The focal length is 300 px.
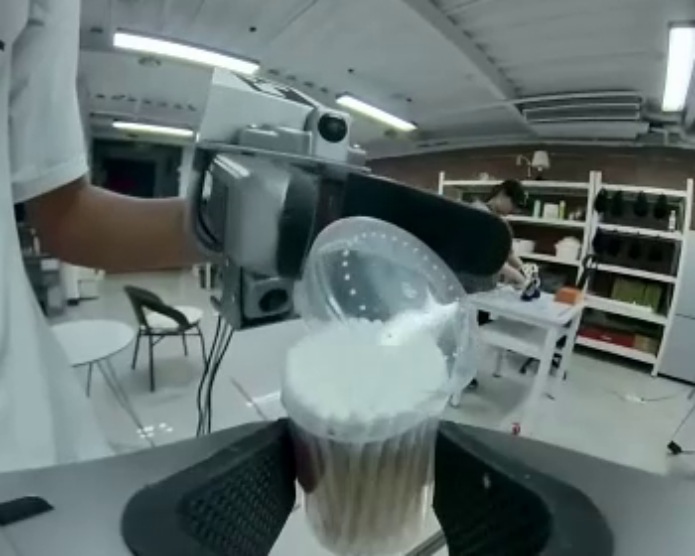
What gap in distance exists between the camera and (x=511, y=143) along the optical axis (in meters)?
3.690

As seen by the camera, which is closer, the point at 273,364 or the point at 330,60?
the point at 273,364

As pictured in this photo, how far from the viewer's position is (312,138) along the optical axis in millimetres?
158

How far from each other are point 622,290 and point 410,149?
3.906 m

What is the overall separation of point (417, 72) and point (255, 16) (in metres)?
1.763

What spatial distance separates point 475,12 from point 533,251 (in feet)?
8.654

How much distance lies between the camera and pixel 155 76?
3.085m

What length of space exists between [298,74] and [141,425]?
3742mm

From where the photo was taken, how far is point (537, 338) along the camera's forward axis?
1.617 metres

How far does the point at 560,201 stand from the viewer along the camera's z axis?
3.094 meters

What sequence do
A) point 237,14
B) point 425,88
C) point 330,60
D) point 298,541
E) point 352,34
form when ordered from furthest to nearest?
point 425,88 → point 330,60 → point 352,34 → point 237,14 → point 298,541

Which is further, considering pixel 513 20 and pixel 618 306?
pixel 618 306

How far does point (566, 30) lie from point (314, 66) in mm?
2508

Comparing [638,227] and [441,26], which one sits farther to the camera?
[638,227]

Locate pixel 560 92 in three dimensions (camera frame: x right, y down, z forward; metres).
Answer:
(2.324, -2.066, 2.552)

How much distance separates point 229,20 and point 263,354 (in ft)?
9.708

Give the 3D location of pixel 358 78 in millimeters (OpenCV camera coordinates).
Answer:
(108, -2362, 3177)

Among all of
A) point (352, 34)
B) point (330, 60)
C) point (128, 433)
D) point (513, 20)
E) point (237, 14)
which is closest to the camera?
point (128, 433)

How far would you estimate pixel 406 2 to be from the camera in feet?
5.222

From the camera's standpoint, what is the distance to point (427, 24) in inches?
70.51

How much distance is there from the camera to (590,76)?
2.078 m

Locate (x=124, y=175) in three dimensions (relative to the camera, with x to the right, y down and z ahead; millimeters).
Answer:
(-4108, -1870, 4697)

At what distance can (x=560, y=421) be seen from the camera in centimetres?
167.8
